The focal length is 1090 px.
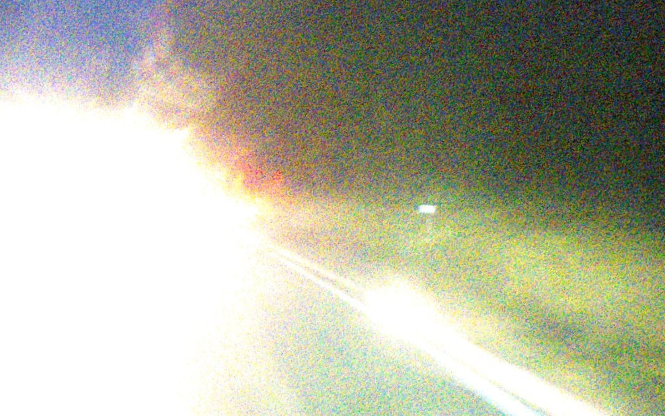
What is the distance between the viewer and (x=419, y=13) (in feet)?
123

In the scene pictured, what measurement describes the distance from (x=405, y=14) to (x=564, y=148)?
626 inches

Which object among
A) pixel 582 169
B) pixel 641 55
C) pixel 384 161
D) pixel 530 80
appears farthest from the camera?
pixel 384 161

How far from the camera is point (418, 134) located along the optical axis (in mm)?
34103

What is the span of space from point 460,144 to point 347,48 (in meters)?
10.2

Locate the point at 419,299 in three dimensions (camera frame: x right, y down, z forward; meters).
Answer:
(1.07, 1.07, 13.54)

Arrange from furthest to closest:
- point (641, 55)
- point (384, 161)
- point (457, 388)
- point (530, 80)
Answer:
point (384, 161) → point (530, 80) → point (641, 55) → point (457, 388)

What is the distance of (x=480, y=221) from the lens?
22084 millimetres

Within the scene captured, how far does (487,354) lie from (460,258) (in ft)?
25.9

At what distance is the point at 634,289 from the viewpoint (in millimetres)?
11408

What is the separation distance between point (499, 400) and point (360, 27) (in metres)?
34.6

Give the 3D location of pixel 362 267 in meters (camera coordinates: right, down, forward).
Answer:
(0.48, 0.92, 17.69)

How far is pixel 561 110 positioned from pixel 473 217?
3.08 meters

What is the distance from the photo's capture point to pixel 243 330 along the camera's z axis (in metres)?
11.6

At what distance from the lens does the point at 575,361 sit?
8.55 m

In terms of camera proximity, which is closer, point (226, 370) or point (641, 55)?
point (226, 370)

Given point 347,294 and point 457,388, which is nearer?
point 457,388

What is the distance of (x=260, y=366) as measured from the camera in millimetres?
9190

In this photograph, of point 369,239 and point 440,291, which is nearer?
point 440,291

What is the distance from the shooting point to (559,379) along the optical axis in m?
8.37

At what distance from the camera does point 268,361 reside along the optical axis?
952 cm

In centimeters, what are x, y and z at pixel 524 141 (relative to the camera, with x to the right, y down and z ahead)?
(409, -137, 2364)

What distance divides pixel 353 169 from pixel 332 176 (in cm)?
684
